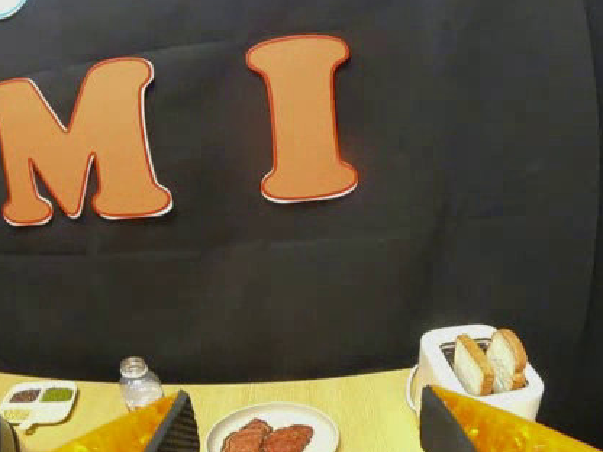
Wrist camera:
**What's the distance to the point at (355, 67) from the camera position?
A) 743 mm B) 1386 mm C) 2586 mm**
A) 743 mm

**For the log: distance between the point at (5, 0) and the plate at (271, 445)?
A) 1009 mm B) 2026 mm**
A) 1009 mm

**2000 mm — is the point at (326, 333) closer than that to the camera?
A) Yes B) No**
A) Yes

**Where along the depth axis is the point at (5, 0), counting from the camera?
A) 659 mm B) 188 mm C) 1234 mm D) 352 mm**
A) 659 mm

**camera to the plate at (271, 445) distance pls
A) 412 mm B) 275 mm C) 615 mm D) 920 mm**
C) 615 mm

